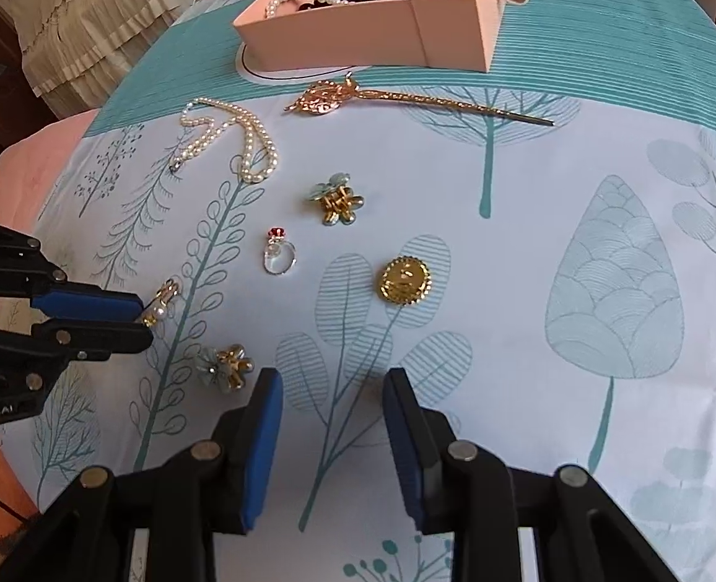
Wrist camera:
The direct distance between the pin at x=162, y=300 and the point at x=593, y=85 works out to 10 inches.
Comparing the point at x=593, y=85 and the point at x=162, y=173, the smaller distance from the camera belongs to the point at x=593, y=85.
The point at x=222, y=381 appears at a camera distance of 6 inches.
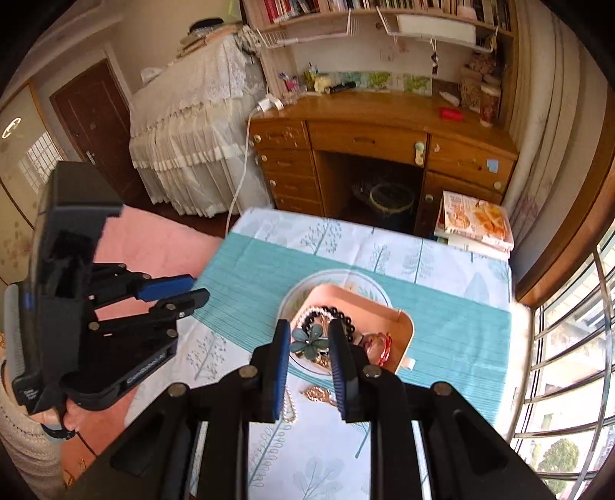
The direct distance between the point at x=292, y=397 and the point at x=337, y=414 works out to 3 inches.
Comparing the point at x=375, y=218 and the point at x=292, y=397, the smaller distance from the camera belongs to the point at x=292, y=397.
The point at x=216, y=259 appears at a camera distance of 21 inches.
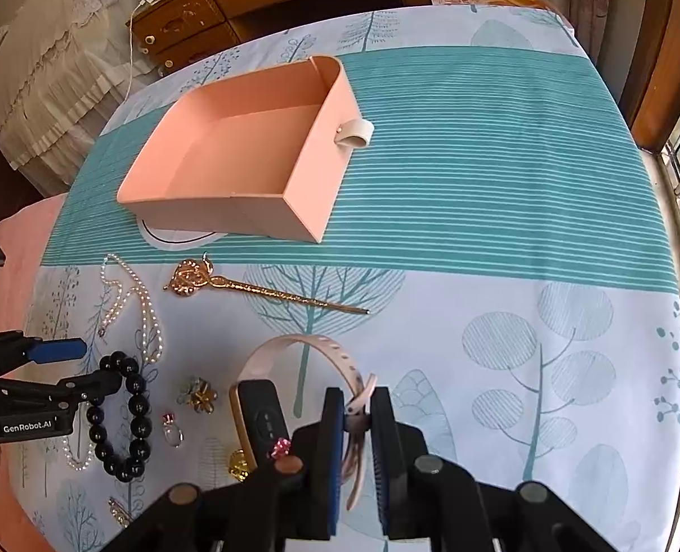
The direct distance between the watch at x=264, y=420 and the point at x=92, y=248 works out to 12 inches.
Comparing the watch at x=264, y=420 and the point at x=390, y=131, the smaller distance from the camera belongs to the watch at x=264, y=420.
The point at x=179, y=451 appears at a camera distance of 7 inches.
